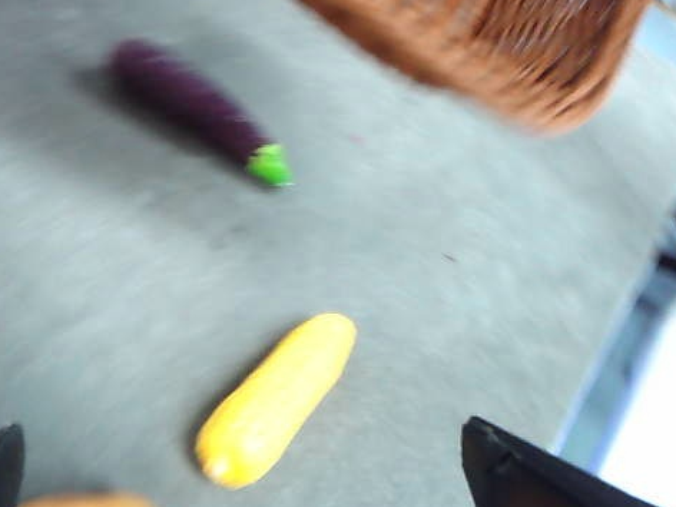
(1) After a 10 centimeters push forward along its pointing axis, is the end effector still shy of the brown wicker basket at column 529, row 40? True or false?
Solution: true
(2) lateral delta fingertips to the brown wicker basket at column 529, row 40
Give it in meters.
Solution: 0.139 meters right
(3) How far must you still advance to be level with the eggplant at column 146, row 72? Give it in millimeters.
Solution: approximately 406 millimeters
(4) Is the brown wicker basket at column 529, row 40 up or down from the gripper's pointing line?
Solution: up
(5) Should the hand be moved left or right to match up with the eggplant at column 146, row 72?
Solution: left
